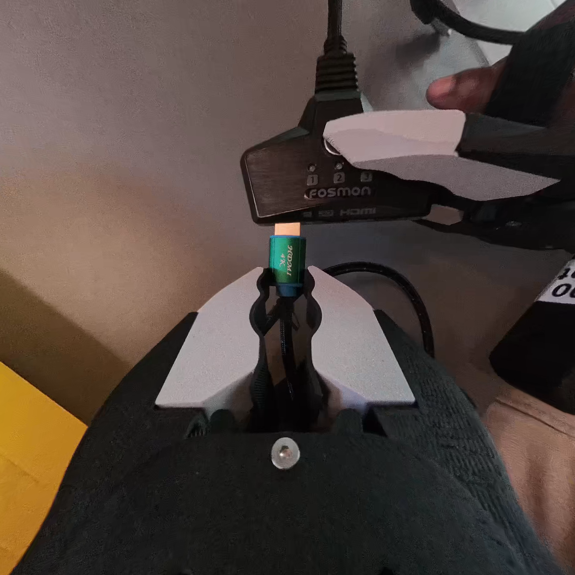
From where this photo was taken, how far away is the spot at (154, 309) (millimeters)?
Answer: 168 millimeters.
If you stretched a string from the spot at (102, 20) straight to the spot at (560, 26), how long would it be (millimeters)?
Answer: 277 millimeters.
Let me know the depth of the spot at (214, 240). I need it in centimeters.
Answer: 17.8 centimeters.
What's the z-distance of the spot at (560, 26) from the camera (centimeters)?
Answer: 8.8 centimeters.
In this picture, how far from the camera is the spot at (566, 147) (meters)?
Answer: 0.079 meters.
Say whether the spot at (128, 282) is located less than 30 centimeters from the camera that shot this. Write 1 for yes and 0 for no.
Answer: 1
